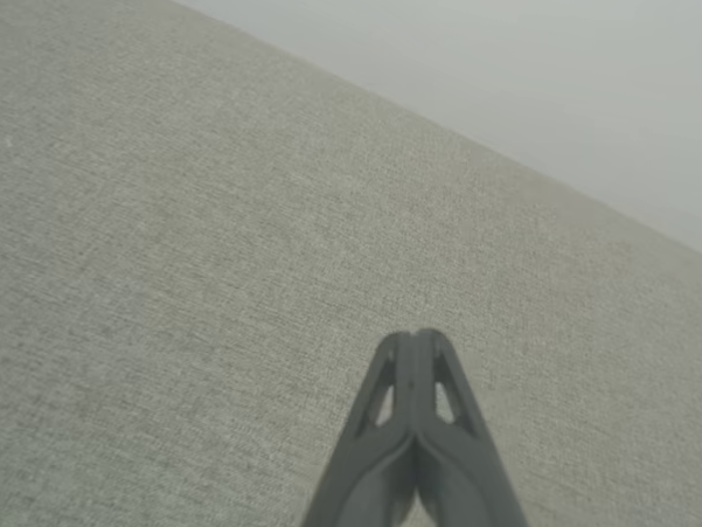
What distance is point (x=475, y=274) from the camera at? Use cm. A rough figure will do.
Around 30 centimetres.
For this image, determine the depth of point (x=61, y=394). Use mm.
I'd estimate 190 millimetres.
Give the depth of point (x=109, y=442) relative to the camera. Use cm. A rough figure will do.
I'd estimate 18 centimetres.
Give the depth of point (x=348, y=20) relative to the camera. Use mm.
Looks like 630 millimetres.
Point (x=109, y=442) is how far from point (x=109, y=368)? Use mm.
Just about 27 millimetres.
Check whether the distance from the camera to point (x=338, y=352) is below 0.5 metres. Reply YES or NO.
YES.
